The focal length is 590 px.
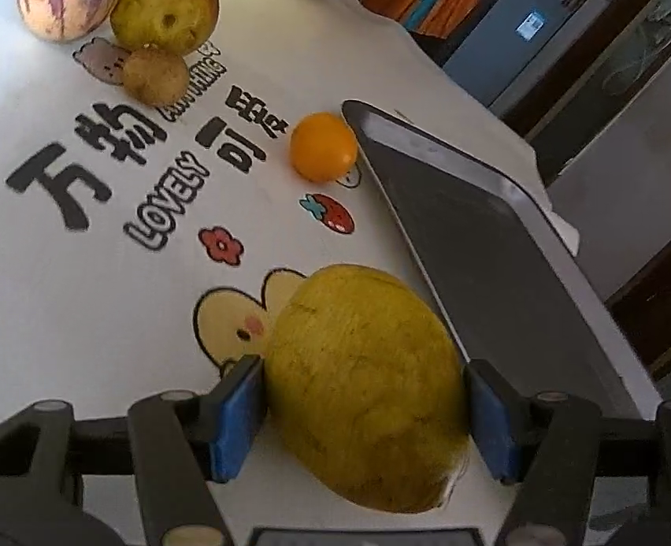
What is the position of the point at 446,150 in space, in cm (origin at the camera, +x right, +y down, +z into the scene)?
(8.1, -8.9, 41.6)

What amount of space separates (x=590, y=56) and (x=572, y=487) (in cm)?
258.0

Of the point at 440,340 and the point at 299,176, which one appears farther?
the point at 299,176

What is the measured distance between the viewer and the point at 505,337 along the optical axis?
0.297 meters

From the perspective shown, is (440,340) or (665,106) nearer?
(440,340)

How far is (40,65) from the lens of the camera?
0.206 metres

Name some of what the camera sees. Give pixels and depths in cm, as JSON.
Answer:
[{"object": "round green-yellow pear", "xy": [164, 5], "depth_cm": 22.7}, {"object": "rough yellow-green pear", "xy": [368, 385], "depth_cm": 13.2}, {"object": "flat dark metal tray", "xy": [486, 251], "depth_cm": 35.9}, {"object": "small orange", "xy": [324, 146], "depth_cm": 27.0}, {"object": "small brown kiwi", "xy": [155, 76], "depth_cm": 22.4}]

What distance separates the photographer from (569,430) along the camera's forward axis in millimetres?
87

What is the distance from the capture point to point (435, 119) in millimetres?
501

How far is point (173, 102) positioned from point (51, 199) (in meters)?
0.088

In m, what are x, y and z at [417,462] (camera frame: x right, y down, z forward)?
(0.019, 0.044, 0.129)

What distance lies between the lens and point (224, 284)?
19.8 cm

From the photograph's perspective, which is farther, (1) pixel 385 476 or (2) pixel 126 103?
(2) pixel 126 103

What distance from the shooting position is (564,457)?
0.079 m

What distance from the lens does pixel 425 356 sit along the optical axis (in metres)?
0.136

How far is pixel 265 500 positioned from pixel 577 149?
6.019ft

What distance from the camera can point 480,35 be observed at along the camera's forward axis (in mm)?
1827

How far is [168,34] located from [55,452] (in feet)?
0.678
